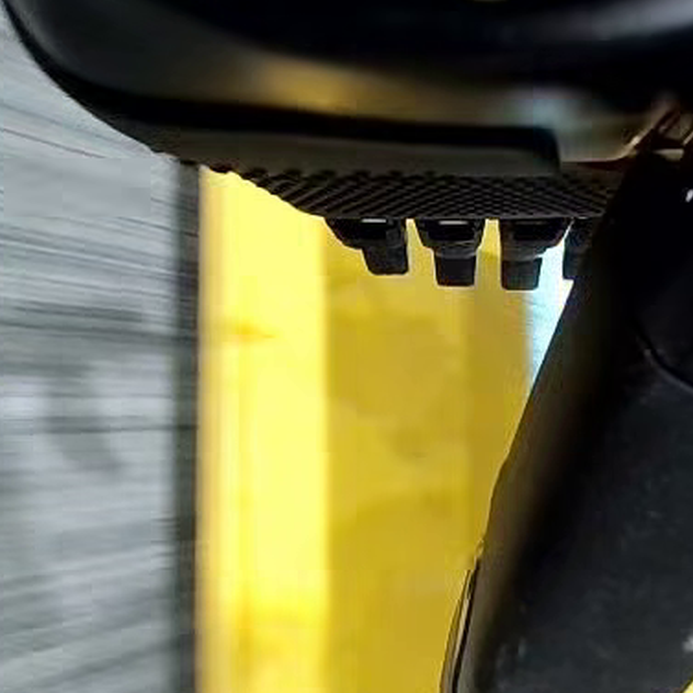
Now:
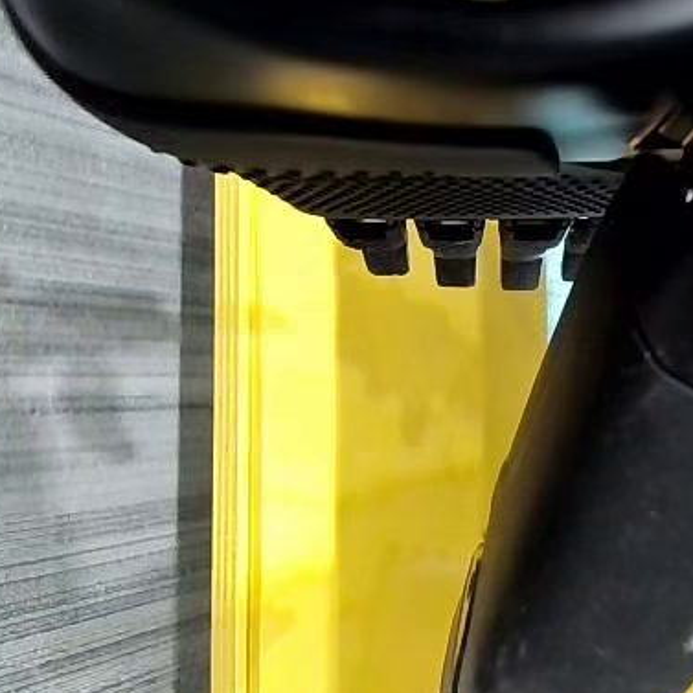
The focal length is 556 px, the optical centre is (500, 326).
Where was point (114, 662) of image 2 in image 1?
[110, 680]
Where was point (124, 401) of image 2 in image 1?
[109, 422]
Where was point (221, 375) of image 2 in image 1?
[208, 393]
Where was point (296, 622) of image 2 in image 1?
[286, 638]
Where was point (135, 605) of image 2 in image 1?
[130, 624]
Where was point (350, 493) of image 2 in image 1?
[339, 511]
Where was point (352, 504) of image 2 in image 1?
[341, 522]
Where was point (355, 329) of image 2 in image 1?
[345, 351]
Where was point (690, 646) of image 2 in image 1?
on the gripper
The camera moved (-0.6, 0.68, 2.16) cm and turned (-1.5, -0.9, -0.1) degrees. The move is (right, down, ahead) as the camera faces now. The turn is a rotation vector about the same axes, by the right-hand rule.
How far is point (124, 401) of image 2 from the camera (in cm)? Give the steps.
In image 1: (109, 422)
Lens distortion: small
Without the rotation = (109, 422) rotated by (1.5, 0.9, 0.1) degrees = (123, 405)
Disparity in y = 405 − 401 = 4 px, too small to triangulate
Estimated depth ≈ 58.9 cm
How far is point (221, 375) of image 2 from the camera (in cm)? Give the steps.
In image 1: (208, 393)
Lens distortion: small
Without the rotation = (208, 393) rotated by (1.5, 0.9, 0.1) degrees = (220, 377)
Disparity in y = 377 − 375 = 2 px, too small to triangulate
Estimated depth ≈ 50.5 cm
